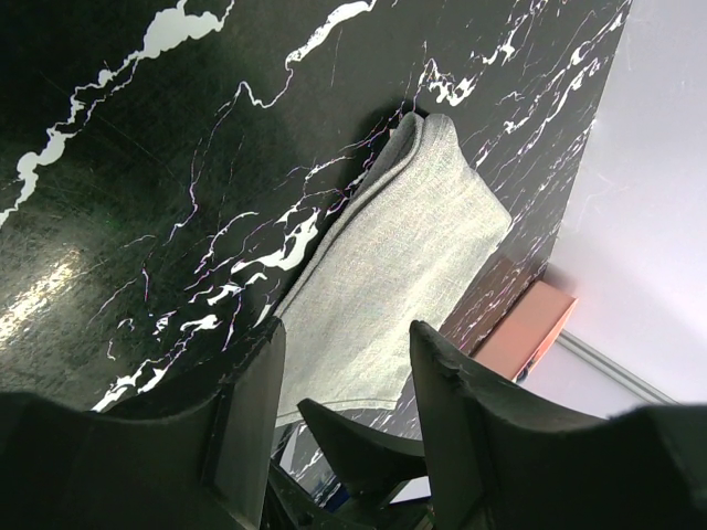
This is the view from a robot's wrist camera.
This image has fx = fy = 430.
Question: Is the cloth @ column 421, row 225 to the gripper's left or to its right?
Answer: Right

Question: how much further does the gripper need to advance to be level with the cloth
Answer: 14.7 cm

